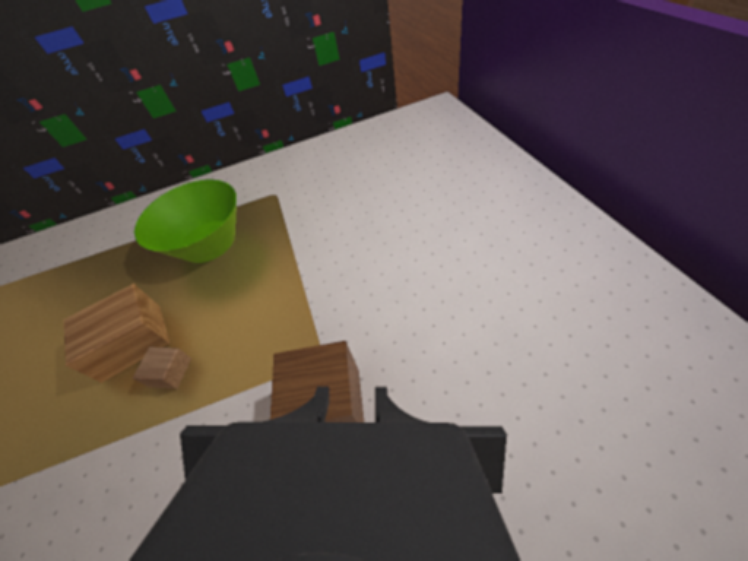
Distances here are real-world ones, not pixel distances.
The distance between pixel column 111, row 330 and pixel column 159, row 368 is 56 mm.
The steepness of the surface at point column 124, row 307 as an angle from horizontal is 0 deg.
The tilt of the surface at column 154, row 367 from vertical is 90 deg.
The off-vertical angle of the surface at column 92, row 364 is 0 deg.
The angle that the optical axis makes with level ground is 52 deg.
